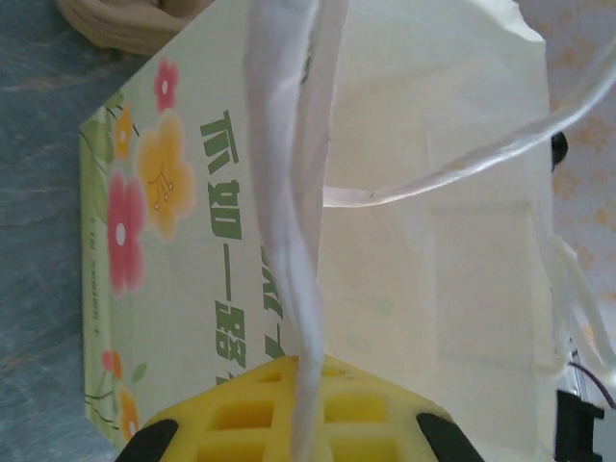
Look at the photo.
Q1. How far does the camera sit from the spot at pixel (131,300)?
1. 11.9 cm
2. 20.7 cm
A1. 2

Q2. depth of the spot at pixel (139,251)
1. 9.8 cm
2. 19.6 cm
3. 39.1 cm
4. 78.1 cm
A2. 2

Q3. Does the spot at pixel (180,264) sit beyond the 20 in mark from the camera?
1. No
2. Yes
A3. 1

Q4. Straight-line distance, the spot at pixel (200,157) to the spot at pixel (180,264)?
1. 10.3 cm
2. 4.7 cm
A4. 2

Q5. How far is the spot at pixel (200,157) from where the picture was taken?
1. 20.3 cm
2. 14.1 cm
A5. 2

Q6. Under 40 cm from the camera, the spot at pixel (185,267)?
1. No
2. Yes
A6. 2

